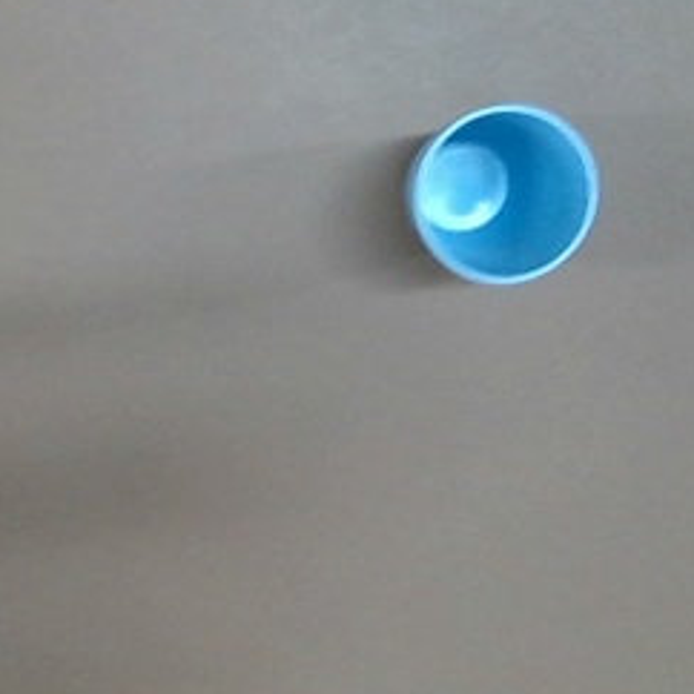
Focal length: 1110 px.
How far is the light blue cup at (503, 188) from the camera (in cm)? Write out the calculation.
Real size ≈ 8.6 cm
Edges: (503, 107), (503, 282)
Apparent size = 282 - 107 = 175 px
Depth = focal length * real size / apparent size = 1110 * 8.6 / 175 = 54.5 cm
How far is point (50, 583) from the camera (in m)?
0.638
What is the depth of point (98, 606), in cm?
63.9
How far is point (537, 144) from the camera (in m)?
0.551
